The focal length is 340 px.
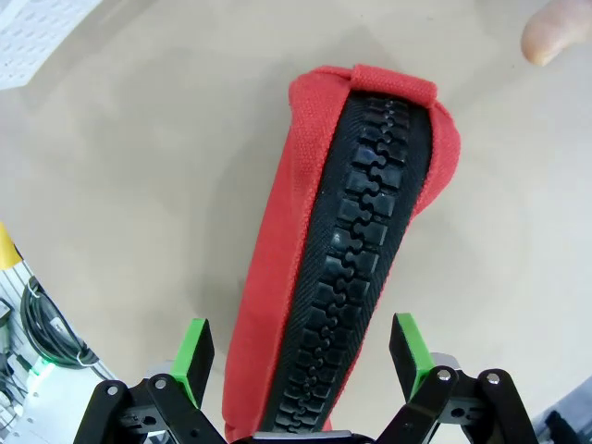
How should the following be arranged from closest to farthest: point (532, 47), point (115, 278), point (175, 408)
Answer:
point (175, 408) < point (532, 47) < point (115, 278)

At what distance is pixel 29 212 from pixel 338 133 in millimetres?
239

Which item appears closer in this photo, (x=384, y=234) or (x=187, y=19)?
(x=384, y=234)

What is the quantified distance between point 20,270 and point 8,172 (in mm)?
270

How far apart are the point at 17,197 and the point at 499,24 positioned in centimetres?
35.7

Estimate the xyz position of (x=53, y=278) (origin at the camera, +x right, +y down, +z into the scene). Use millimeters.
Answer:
(-191, 40, 214)

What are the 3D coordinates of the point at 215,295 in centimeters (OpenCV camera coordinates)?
(-5.2, 4.3, 21.0)

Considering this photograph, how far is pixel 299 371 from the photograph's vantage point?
0.343ft

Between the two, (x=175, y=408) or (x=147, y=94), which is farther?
(x=147, y=94)

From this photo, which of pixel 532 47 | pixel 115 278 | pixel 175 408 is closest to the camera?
pixel 175 408

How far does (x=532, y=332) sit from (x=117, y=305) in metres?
0.323

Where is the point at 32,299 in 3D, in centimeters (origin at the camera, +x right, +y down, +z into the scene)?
(-36.1, 9.7, 35.3)

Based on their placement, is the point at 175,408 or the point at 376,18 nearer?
the point at 175,408

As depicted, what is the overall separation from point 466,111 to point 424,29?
0.175 ft

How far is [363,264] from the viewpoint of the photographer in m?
0.091

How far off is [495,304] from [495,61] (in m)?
0.164

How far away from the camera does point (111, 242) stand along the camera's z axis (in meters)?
0.202

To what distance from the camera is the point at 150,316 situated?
218mm

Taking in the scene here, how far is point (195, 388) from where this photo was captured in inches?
4.19

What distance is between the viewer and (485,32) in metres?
0.153

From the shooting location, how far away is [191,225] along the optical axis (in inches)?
7.71

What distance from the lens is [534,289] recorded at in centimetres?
20.3

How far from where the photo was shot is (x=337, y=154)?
0.305ft
